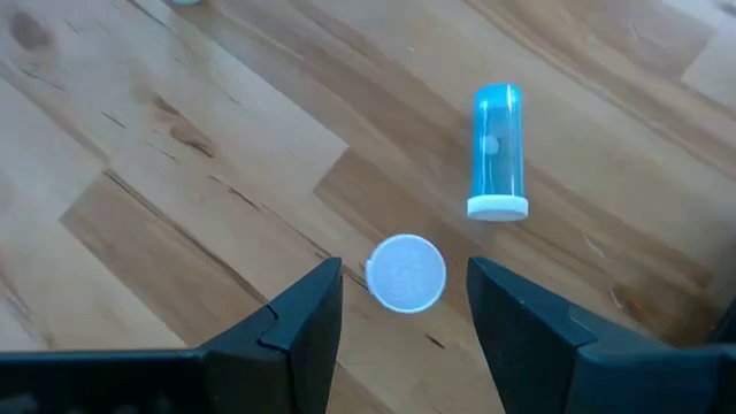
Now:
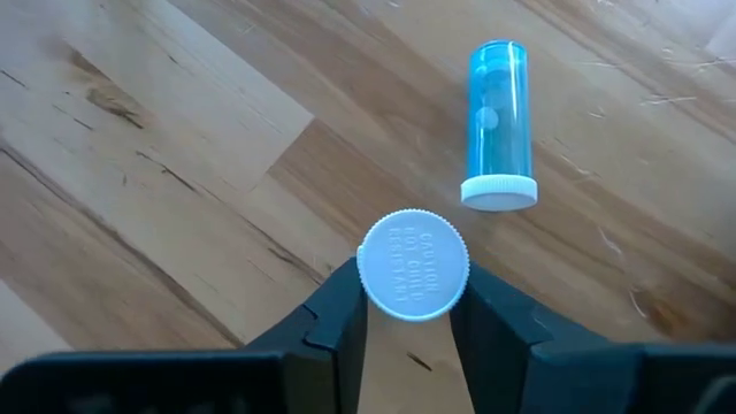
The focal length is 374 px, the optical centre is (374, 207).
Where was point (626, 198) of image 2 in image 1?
[608, 209]
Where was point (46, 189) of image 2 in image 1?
[143, 207]
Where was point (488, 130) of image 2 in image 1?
[488, 156]
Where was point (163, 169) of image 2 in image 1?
[230, 189]
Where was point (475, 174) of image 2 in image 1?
[478, 193]
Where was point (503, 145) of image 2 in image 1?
[501, 168]
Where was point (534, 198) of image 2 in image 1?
[525, 213]
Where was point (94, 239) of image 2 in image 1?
[181, 246]
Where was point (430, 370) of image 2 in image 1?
[443, 349]
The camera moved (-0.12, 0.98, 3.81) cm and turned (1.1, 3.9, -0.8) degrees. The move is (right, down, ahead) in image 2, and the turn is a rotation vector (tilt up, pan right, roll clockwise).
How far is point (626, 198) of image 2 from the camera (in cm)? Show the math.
Match in image 1: (608, 209)
Lens distortion: small
Corrected for the turn = (608, 209) rotated by (-1.1, -3.9, 0.8) degrees = (574, 219)
Shift in x = 574 - 626 = -52 px
Pixels from centre = 574 - 374 = 200 px
Depth = (focal length * move right - pixels from centre * move ahead) / shift = (374 * (-0.12) - 200 * 3.81) / (-52) = (-44.88 - 762) / (-52) = -806.88 / (-52) = 15.5 cm
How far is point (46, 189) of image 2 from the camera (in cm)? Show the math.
Match in image 1: (143, 207)
Lens distortion: small
Corrected for the turn = (143, 207) rotated by (-1.1, -3.9, 0.8) degrees = (106, 211)
Shift in x = 106 - 46 = 60 px
Pixels from centre = 106 - 374 = -268 px
Depth = (focal length * move right - pixels from centre * move ahead) / shift = (374 * (-0.12) - (-268) * 3.81) / 60 = (-44.88 - (-1021.08)) / 60 = 976.2 / 60 = 16.3 cm
